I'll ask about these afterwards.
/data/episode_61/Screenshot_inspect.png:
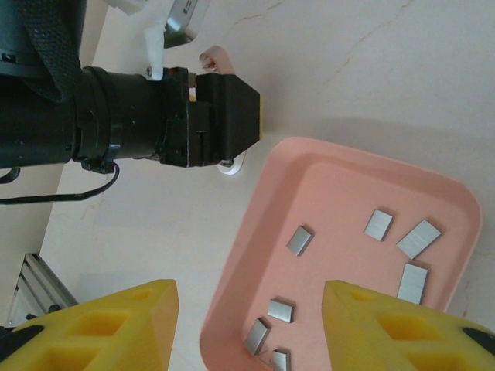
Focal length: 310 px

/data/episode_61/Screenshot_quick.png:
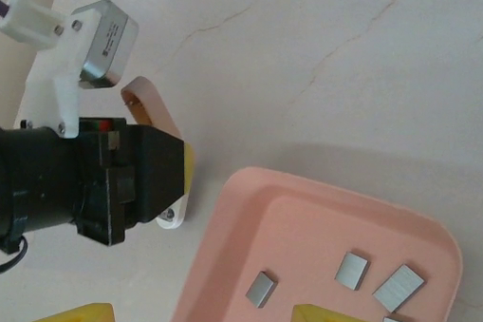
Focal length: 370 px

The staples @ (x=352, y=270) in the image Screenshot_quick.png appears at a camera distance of 20 centimeters.
